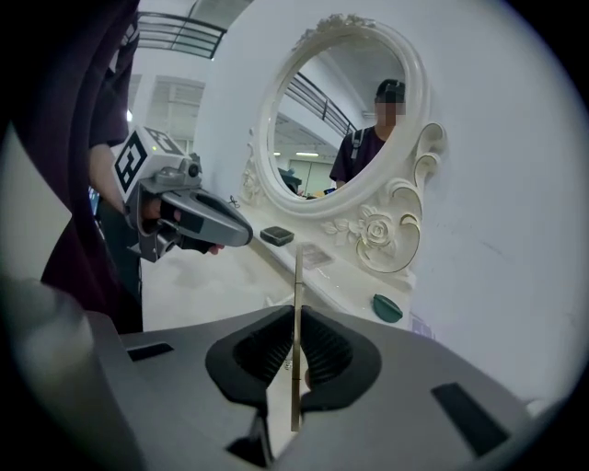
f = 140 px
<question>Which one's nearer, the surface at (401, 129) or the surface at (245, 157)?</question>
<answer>the surface at (401, 129)</answer>
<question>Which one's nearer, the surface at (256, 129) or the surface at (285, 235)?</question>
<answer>the surface at (285, 235)</answer>
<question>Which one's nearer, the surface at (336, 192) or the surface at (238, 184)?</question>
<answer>the surface at (336, 192)</answer>
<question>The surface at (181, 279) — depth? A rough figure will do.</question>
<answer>0.26 metres</answer>
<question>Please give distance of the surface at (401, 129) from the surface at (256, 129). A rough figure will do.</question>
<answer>0.50 metres</answer>
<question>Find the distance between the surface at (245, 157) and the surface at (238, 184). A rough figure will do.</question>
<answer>0.13 metres</answer>
